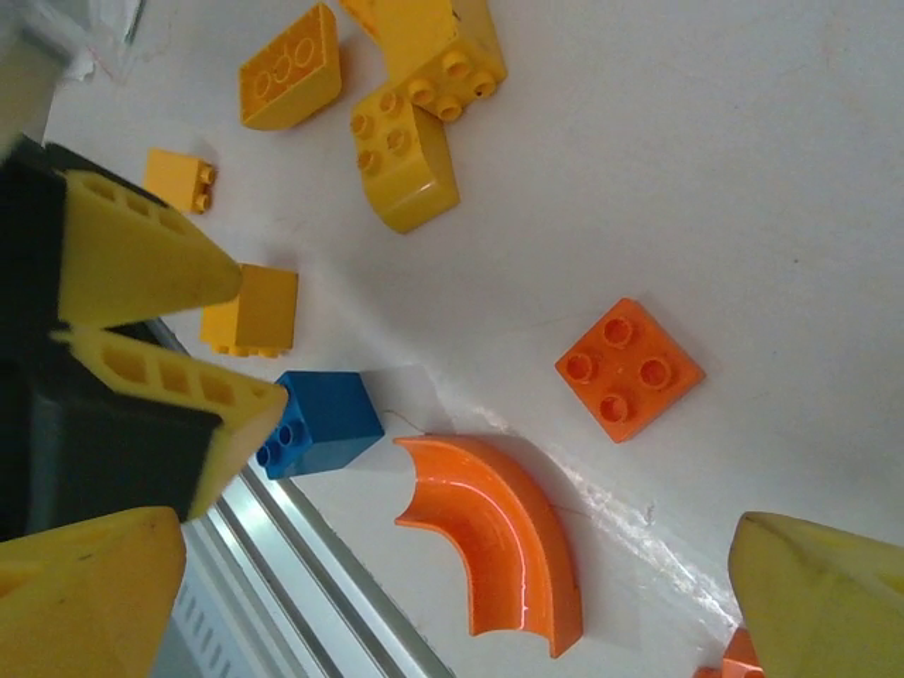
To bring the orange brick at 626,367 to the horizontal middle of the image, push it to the left.
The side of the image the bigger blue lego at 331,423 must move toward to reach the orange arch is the right.
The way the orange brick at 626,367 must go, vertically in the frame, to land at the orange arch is down.
